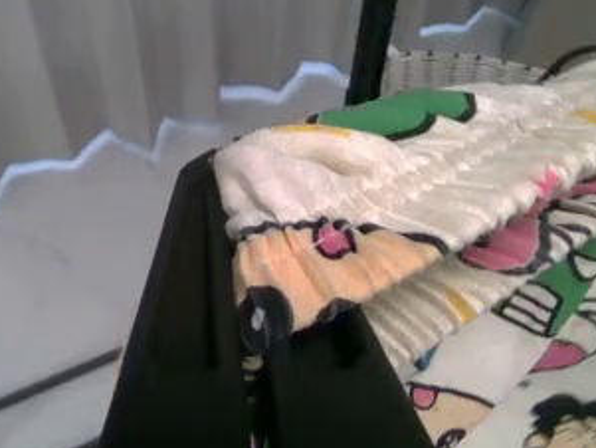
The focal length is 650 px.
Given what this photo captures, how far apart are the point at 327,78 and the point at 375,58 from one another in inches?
36.65

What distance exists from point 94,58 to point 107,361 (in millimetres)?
656

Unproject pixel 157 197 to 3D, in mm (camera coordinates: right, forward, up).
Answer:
(-322, 1438, 59)

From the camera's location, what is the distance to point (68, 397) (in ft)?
3.598

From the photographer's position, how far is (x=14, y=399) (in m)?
1.073

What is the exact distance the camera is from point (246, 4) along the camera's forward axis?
4.783 feet

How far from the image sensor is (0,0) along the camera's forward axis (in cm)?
112.4

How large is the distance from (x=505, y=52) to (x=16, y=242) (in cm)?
140.7

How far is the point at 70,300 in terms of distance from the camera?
1.231 meters

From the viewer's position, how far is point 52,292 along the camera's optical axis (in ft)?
4.073

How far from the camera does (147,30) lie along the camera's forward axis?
1329 mm

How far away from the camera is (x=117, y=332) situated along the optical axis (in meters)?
1.199

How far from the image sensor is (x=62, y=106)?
1.353 m

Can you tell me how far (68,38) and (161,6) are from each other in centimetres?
21.1

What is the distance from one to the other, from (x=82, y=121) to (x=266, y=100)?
1.619 ft

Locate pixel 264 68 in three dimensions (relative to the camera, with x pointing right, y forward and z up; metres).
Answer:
(-0.087, 1.627, 0.395)

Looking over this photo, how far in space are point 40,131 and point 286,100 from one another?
0.641m

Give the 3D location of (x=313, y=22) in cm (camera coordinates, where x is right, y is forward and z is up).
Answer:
(3.7, 163.3, 50.9)
